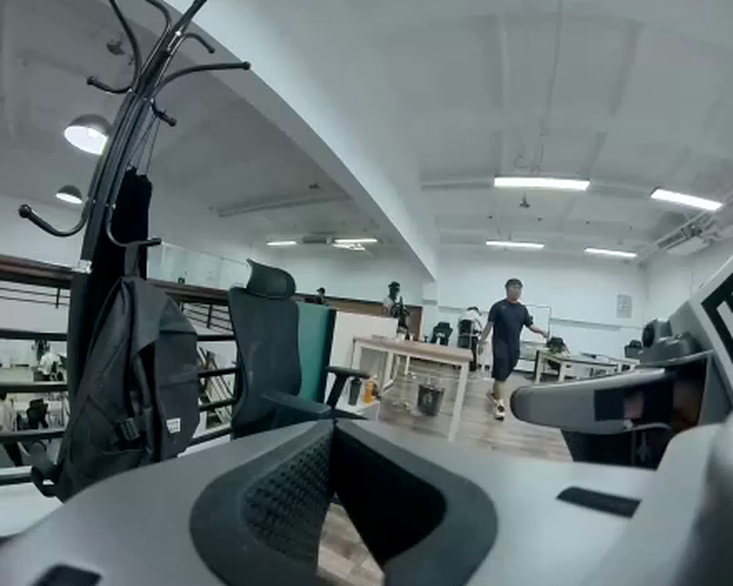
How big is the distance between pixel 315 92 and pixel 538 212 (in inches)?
186.16

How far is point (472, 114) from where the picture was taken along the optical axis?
8.763 feet

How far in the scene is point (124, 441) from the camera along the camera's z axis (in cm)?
26.0

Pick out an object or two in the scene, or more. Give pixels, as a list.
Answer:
- person (512, 332)

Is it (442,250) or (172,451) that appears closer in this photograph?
(172,451)

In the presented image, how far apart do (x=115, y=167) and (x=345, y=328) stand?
1.843m

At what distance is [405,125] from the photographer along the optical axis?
303.8cm

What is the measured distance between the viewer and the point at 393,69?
2.161m

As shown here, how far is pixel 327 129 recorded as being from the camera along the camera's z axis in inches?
64.56

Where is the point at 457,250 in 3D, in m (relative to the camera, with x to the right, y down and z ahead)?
(2.270, -1.056, 6.167)

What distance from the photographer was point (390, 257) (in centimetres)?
630.7

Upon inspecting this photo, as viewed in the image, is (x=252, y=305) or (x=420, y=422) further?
(x=420, y=422)

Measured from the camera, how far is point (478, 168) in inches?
147.56

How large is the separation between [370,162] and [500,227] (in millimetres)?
4232

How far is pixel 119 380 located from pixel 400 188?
11.414 ft

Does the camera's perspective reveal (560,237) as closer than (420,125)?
No

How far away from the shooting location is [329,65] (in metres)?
1.563

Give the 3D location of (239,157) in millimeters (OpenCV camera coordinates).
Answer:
(-2126, -2378, 3685)
